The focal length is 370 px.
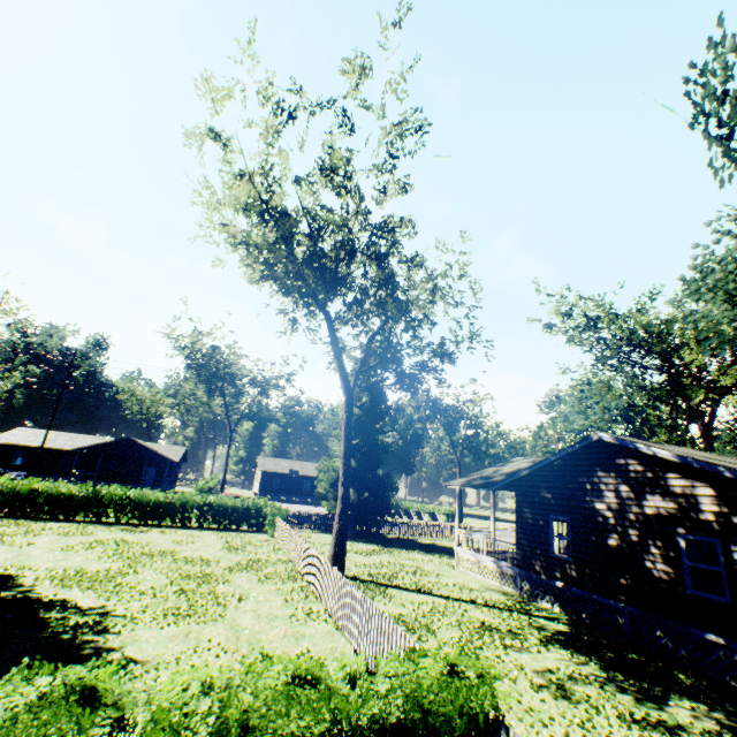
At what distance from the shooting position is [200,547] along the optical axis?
19328mm

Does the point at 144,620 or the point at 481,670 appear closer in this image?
the point at 481,670

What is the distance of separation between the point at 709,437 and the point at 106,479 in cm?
6483

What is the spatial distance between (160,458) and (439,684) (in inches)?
2227

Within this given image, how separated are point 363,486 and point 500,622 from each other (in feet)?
61.0

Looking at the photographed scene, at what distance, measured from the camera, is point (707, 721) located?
7758mm

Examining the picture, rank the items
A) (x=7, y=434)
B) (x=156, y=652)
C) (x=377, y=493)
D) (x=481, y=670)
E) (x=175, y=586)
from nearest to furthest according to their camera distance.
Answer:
(x=481, y=670) < (x=156, y=652) < (x=175, y=586) < (x=377, y=493) < (x=7, y=434)

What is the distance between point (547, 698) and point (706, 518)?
23.1 feet

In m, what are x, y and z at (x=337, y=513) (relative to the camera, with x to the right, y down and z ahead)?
(-1.42, 6.73, 17.17)

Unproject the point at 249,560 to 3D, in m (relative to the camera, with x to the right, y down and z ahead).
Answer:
(-5.61, 9.03, 17.36)

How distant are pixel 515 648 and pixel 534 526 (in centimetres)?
674

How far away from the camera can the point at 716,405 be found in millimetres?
27281

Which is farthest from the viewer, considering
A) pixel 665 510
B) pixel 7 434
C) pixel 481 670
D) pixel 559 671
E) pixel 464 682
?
pixel 7 434

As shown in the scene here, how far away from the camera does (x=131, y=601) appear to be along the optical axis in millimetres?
11008

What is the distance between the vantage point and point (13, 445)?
152 feet

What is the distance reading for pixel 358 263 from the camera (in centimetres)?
2038

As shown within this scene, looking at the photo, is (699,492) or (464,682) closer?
(464,682)

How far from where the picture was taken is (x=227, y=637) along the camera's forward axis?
30.6 ft

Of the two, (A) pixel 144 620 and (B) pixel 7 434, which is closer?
(A) pixel 144 620

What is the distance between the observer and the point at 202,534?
22938 millimetres

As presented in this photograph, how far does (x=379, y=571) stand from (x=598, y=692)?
1079 centimetres

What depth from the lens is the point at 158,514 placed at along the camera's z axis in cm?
2495

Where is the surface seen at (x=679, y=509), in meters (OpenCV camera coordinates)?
(9.57, 4.33, 11.32)
